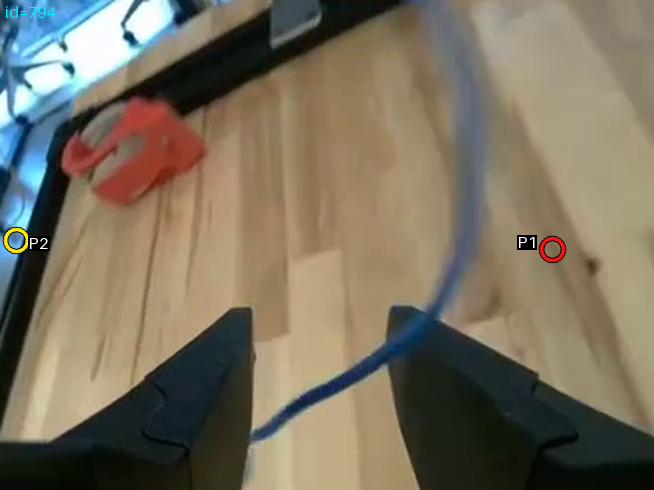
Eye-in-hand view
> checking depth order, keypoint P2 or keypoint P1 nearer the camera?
Between keypoint P2 and keypoint P1, the one closer to the camera is keypoint P1.
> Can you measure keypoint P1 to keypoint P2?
The direct distance between keypoint P1 and keypoint P2 works out to 2610 mm.
